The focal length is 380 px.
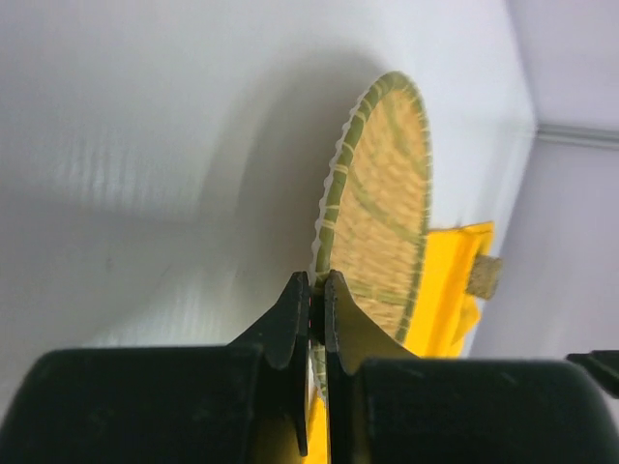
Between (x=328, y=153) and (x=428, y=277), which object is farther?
(x=428, y=277)

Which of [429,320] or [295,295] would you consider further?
[429,320]

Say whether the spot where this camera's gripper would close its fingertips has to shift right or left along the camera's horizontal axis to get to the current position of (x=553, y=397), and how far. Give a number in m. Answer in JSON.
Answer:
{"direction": "right", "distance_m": 0.019}

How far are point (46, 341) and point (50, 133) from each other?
5.2 cm

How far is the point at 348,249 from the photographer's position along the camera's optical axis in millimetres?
183

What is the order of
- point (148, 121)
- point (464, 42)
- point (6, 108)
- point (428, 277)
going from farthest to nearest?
point (428, 277) > point (464, 42) > point (148, 121) > point (6, 108)

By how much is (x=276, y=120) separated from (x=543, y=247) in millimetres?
888

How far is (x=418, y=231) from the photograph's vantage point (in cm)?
24.7

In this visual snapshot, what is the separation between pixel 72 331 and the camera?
9.9 cm

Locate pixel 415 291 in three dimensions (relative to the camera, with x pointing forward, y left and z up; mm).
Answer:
(258, -69, -40)

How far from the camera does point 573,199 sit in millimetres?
815

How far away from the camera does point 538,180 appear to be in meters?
0.848

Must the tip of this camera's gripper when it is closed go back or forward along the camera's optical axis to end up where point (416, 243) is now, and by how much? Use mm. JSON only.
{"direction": "forward", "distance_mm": 99}

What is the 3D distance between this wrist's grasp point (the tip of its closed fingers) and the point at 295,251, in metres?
0.029

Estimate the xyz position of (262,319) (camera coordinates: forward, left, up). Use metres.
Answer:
(0.096, 0.013, -0.022)

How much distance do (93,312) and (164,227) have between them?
0.099 ft

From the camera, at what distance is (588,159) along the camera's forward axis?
2.614 ft

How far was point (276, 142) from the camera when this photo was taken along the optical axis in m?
0.143

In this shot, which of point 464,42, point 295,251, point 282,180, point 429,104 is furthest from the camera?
point 464,42

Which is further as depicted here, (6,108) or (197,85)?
(197,85)

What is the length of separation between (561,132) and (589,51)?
1.357 feet

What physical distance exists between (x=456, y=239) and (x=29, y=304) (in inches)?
16.09

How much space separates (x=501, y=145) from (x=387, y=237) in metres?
0.368

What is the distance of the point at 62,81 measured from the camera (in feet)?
0.270

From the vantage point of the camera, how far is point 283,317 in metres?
0.097

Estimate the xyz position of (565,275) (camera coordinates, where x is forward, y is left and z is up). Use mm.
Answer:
(827, -555, -96)

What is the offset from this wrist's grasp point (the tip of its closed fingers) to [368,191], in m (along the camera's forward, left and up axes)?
(0.040, -0.026, 0.040)
